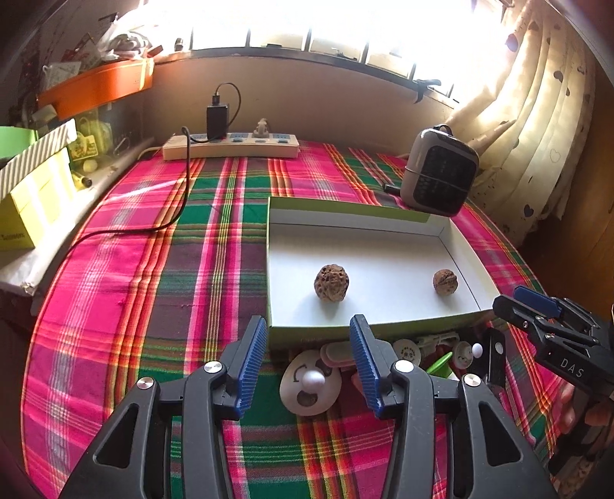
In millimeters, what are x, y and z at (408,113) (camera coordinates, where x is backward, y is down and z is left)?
(-488, -383, -264)

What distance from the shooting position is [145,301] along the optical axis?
0.533ft

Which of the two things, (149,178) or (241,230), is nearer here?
(241,230)

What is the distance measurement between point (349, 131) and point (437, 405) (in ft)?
1.950

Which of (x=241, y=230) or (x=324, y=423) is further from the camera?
(x=241, y=230)

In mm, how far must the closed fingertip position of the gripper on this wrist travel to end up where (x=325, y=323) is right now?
53

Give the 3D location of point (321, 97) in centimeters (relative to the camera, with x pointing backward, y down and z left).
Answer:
(-45.9, -38.2, -3.4)

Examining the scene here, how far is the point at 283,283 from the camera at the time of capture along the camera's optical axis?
0.653 ft

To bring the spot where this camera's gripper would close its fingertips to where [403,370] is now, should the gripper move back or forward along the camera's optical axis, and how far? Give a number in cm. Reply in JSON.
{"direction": "back", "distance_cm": 5.8}

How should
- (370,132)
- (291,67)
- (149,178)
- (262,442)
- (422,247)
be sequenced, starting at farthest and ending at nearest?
(370,132)
(291,67)
(149,178)
(422,247)
(262,442)

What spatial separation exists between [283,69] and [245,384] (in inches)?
22.74

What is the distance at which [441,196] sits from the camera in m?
0.310

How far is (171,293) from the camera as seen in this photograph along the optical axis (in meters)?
0.174

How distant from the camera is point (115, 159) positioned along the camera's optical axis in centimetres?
33.2

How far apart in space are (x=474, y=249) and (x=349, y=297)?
256 mm

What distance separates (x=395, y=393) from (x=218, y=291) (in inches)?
6.18

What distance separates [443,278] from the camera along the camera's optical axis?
0.687 feet

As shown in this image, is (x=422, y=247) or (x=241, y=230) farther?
(x=422, y=247)

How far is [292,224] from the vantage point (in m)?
0.258

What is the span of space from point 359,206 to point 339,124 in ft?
1.232

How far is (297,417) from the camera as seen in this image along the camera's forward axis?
5.06 inches

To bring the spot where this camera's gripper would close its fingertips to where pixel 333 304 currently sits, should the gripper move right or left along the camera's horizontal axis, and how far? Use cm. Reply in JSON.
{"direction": "right", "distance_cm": 2.2}

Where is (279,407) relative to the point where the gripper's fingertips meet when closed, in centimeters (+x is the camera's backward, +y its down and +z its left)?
(-0.1, 6.0, 1.8)

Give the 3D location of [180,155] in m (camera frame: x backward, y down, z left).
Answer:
(-0.346, -0.186, 0.224)

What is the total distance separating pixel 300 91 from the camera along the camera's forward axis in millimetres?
443

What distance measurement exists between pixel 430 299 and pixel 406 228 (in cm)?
10.1

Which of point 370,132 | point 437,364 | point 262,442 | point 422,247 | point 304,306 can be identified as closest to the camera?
point 262,442
